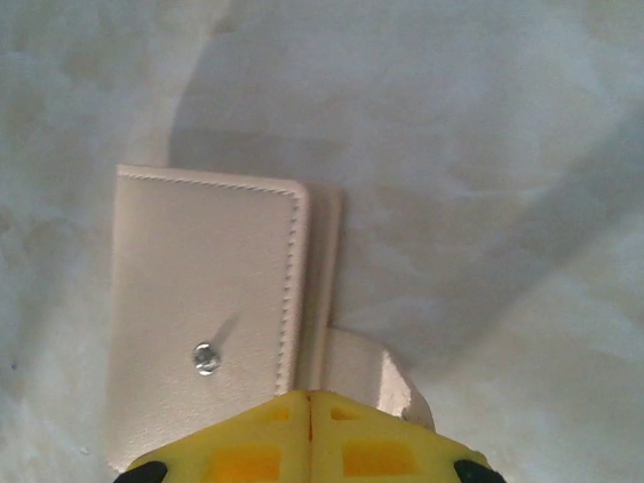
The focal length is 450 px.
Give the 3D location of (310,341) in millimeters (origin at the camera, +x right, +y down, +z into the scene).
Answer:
(-3, 28, 125)

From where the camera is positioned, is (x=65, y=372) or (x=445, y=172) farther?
(x=65, y=372)

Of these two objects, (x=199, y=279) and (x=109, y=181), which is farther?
(x=109, y=181)

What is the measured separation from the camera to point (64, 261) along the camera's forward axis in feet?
0.603

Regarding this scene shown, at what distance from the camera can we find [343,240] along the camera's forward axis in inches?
5.02

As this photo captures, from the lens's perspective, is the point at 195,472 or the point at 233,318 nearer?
the point at 195,472

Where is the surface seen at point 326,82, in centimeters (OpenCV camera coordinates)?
(0.1, -4.5, 12.7)

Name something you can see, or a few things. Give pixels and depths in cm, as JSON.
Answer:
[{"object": "snap stud", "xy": [206, 358], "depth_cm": 12.5}]

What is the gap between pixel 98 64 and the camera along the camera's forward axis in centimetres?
16.7

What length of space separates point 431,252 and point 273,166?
0.053 m

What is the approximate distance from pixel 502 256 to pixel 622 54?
0.049 meters

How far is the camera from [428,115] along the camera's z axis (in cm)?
11.5

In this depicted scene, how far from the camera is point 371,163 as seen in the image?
122 mm

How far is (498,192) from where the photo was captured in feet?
0.358

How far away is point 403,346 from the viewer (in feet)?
0.397

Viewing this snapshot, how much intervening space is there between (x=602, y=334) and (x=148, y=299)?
119 millimetres

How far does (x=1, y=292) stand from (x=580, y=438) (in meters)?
0.236

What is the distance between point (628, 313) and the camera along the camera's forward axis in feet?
0.325
